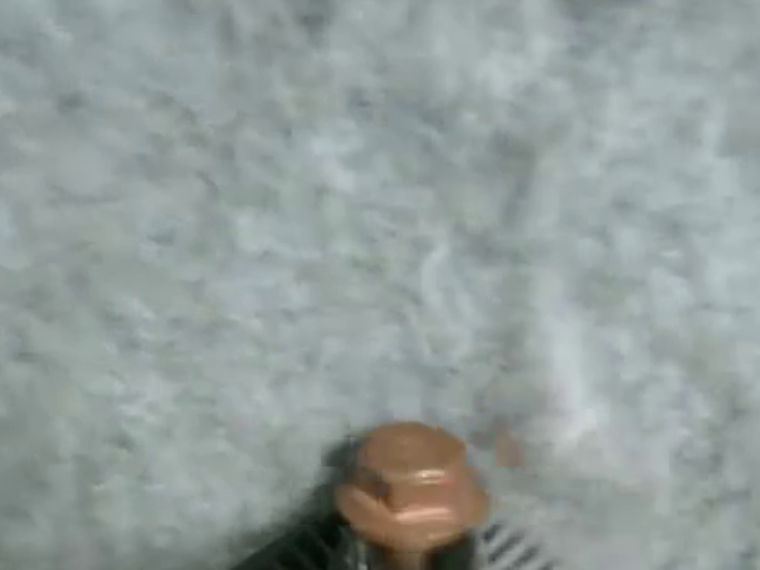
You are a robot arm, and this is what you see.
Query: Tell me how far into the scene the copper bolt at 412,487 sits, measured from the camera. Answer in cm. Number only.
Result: 11.0
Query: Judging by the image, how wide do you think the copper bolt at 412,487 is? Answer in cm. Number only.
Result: 1.9
